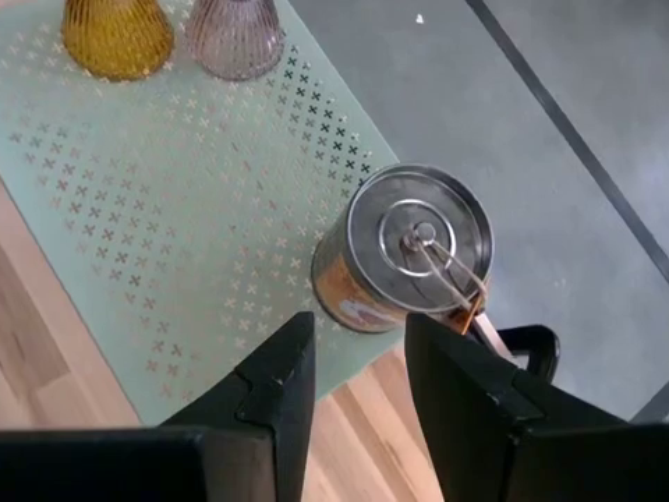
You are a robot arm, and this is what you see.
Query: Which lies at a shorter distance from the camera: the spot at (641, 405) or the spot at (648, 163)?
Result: The spot at (641, 405).
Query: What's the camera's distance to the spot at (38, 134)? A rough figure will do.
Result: About 0.3 m.
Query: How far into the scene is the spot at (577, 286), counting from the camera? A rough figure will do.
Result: About 1.6 m.
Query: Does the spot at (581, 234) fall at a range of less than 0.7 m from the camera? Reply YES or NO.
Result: NO.
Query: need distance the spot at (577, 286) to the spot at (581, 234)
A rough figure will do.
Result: About 0.2 m.
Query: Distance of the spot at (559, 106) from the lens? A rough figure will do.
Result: About 1.8 m.
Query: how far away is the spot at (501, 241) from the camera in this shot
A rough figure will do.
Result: About 1.5 m.
